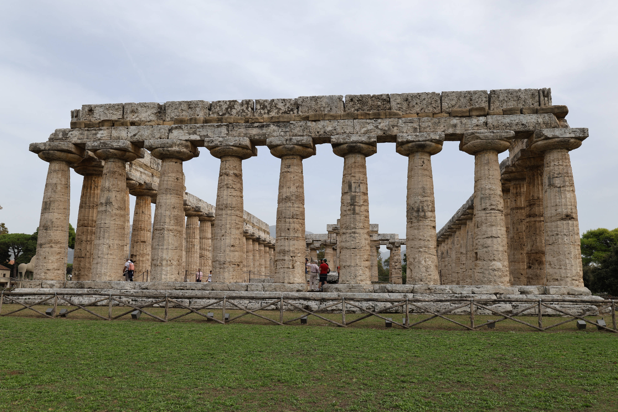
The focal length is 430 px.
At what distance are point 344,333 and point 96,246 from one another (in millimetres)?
16085

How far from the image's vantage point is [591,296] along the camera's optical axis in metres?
19.2

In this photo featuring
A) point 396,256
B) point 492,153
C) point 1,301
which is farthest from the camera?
point 396,256

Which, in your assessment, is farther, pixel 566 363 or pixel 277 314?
pixel 277 314

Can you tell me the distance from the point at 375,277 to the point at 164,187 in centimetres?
3321

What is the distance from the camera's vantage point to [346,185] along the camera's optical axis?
74.9 feet

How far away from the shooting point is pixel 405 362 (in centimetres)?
1053

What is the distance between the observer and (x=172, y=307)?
2116 cm

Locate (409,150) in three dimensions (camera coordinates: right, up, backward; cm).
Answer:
(526, 290, -2253)

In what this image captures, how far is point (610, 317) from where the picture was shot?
17953 mm

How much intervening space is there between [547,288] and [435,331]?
28.3 feet

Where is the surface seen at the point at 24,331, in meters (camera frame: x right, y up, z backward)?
(-8.98, -3.95, -13.67)

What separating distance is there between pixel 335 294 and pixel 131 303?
29.2 feet

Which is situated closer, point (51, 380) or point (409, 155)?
point (51, 380)

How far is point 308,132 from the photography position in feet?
75.6

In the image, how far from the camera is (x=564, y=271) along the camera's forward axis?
2019 cm

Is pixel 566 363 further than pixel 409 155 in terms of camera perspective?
No

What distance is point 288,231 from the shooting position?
22.6 m

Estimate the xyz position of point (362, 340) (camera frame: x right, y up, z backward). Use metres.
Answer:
(1.61, -4.03, -12.97)

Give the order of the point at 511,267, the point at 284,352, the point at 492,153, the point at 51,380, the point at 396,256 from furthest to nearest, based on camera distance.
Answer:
the point at 396,256 > the point at 511,267 > the point at 492,153 > the point at 284,352 > the point at 51,380

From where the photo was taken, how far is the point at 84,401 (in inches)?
309

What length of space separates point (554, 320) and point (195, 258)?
2812cm

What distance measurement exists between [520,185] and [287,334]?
64.9 feet
